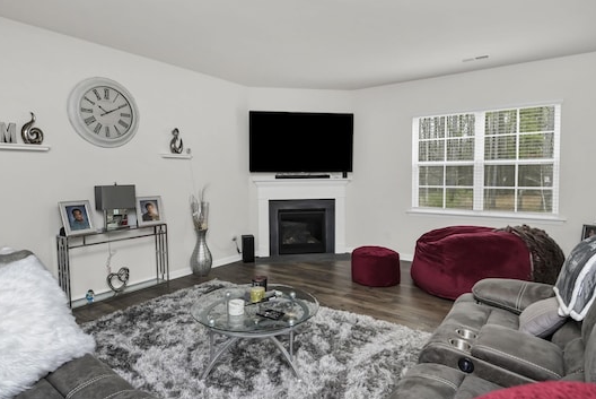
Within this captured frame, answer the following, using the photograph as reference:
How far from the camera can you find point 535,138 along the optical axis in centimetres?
445

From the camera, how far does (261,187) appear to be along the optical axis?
5443 mm

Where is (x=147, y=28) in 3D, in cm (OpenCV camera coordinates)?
(-137, -154, 322)

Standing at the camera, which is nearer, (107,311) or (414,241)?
(107,311)

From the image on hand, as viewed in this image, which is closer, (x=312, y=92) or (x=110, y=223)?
(x=110, y=223)

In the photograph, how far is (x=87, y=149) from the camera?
3590 millimetres

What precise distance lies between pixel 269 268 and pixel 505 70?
154 inches

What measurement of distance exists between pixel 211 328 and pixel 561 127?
14.6 feet

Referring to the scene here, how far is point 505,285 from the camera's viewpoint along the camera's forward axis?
2.23 m

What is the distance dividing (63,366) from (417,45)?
152 inches

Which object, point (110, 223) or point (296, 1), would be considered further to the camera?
point (110, 223)

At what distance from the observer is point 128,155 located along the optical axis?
3.93 m

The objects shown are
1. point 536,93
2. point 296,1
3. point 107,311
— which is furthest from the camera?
point 536,93

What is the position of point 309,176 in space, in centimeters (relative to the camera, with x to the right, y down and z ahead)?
(18, -35, 557)

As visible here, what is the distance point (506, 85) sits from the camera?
4.49 meters

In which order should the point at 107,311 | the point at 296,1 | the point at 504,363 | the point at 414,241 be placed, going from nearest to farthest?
1. the point at 504,363
2. the point at 296,1
3. the point at 107,311
4. the point at 414,241

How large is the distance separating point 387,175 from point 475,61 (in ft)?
6.13

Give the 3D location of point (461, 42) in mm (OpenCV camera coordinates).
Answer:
(1635, -1576, 3621)

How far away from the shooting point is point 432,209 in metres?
5.07

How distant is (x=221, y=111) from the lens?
5007mm

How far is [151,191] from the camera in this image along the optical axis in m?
4.17

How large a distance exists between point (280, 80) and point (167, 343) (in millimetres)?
3691

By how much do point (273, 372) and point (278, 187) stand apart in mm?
3440
